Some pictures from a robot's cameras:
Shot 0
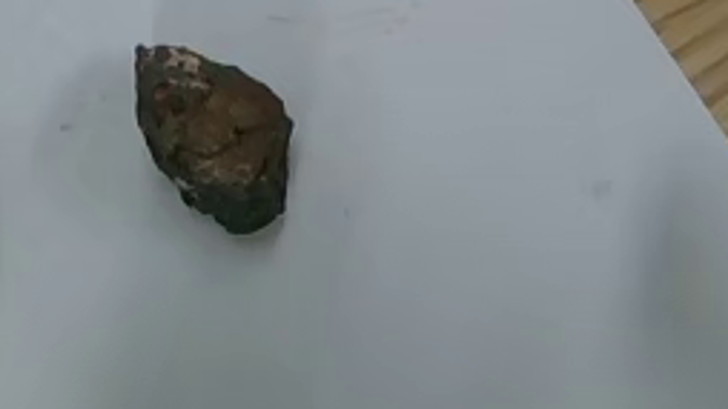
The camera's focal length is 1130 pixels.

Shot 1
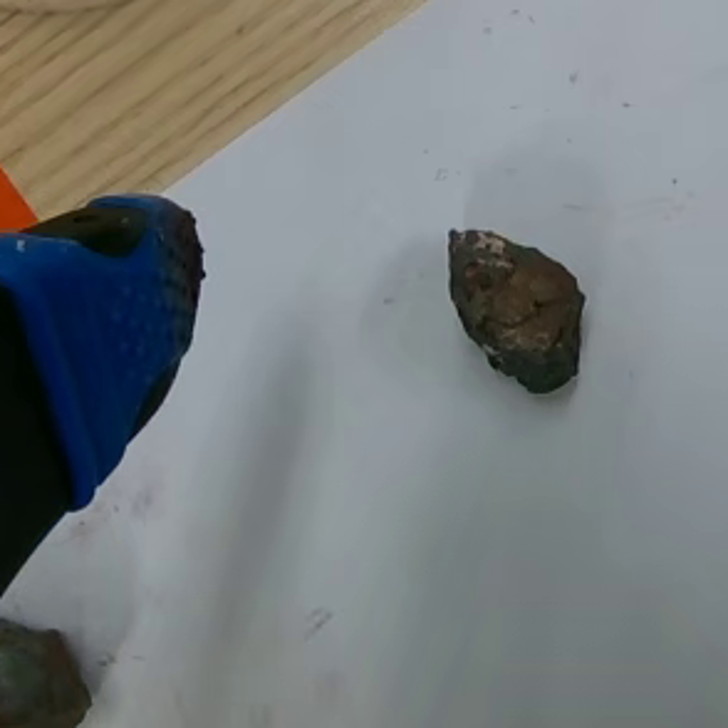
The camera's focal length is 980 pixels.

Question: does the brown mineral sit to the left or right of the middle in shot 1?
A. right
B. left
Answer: A

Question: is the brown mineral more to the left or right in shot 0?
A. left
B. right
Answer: A

